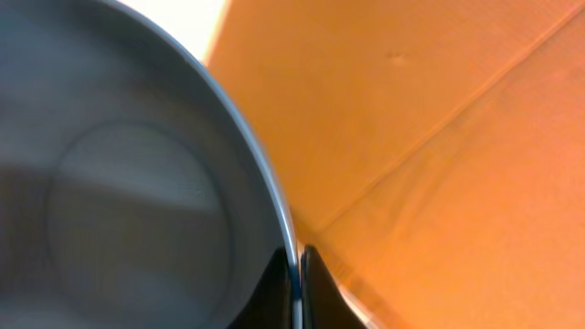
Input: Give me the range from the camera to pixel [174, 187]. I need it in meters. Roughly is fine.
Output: 0.13 meters
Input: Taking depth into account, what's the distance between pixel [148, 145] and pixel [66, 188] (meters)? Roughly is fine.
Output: 0.05 meters
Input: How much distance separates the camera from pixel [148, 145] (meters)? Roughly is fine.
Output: 0.13 meters
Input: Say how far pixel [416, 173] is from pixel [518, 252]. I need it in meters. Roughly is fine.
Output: 0.18 meters
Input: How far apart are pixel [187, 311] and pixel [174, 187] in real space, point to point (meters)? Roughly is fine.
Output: 0.06 meters
